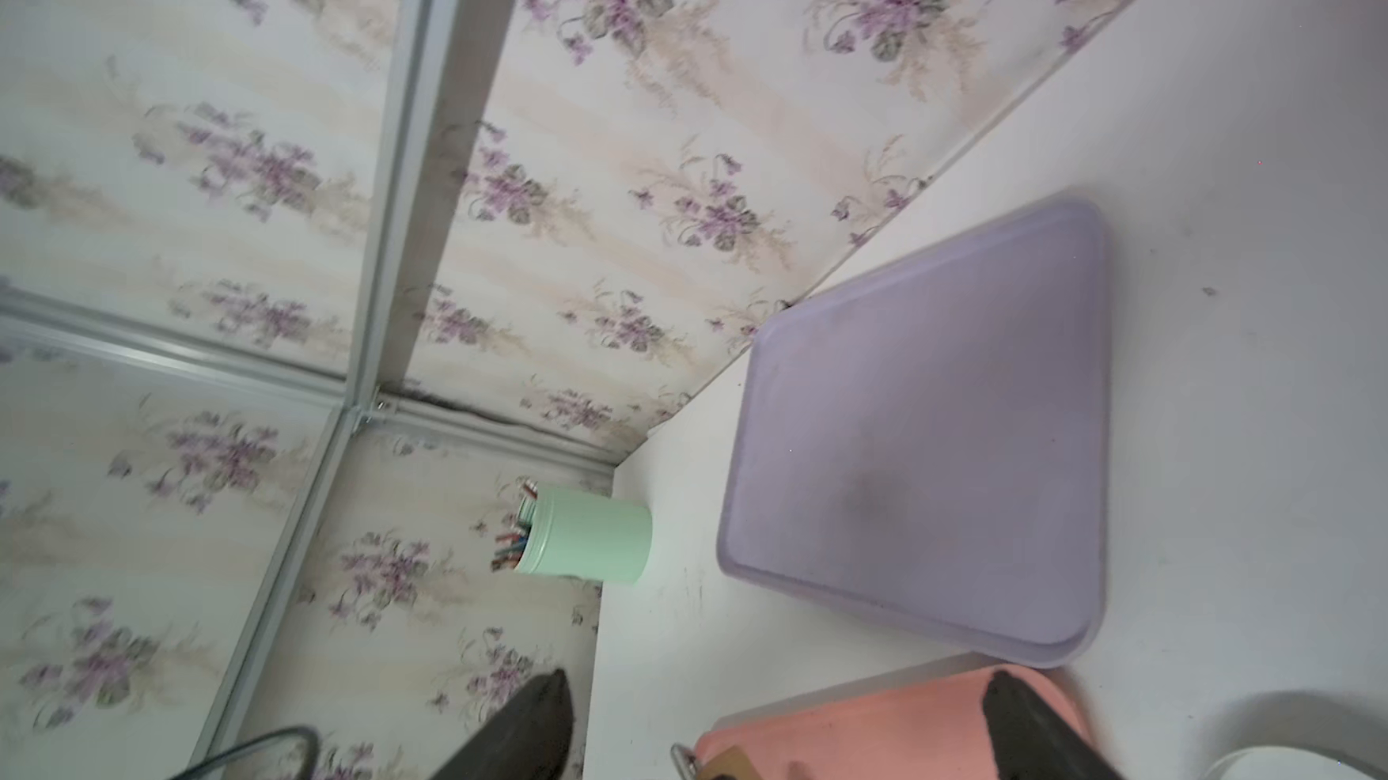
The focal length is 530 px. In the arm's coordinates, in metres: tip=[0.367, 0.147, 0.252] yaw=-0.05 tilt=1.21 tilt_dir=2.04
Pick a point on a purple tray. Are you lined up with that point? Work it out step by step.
Purple tray: pixel (920, 469)
Spot straight below the gripper: (1229, 708)
Error right in the image ≈ -0.139 m
Error up in the image ≈ 0.143 m
Image right, in the arm's axes = (cos(yaw), sin(yaw)) = (cos(-0.05), sin(-0.05)) = (0.999, -0.050)
Image up, in the arm's axes = (-sin(yaw), cos(yaw)) = (0.050, 0.999)
Move = error right × image right + error up × image up = -0.139 × (0.999, -0.050) + 0.143 × (0.050, 0.999) = (-0.132, 0.150) m
Target = tip + move = (0.367, 0.147) + (-0.132, 0.150) = (0.235, 0.297) m
Distance to move = √((-0.132)² + 0.150²) = 0.200 m
Lined up (within 0.02 m)? 0.200 ≥ 0.02, so no
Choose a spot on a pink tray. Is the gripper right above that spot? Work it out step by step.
Pink tray: pixel (889, 755)
Spot straight below the gripper: (1229, 708)
Error right in the image ≈ -0.191 m
Error up in the image ≈ -0.028 m
Image right, in the arm's axes = (cos(yaw), sin(yaw)) = (cos(-0.05), sin(-0.05)) = (0.999, -0.050)
Image up, in the arm's axes = (-sin(yaw), cos(yaw)) = (0.050, 0.999)
Move = error right × image right + error up × image up = -0.191 × (0.999, -0.050) + (-0.028) × (0.050, 0.999) = (-0.192, -0.018) m
Target = tip + move = (0.367, 0.147) + (-0.192, -0.018) = (0.175, 0.129) m
Distance to move = √((-0.192)² + (-0.018)²) = 0.193 m
Lined up (within 0.02 m)? 0.193 ≥ 0.02, so no
